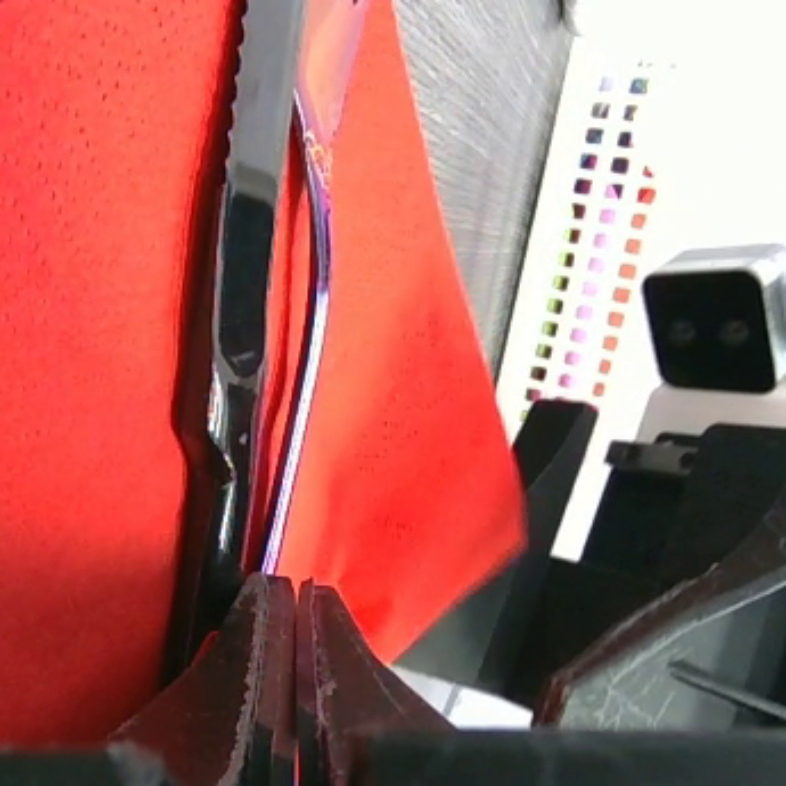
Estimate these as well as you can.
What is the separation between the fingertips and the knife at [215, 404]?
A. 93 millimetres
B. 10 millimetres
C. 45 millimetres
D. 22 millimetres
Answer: C
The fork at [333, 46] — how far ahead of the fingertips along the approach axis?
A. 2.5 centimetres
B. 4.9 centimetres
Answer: B
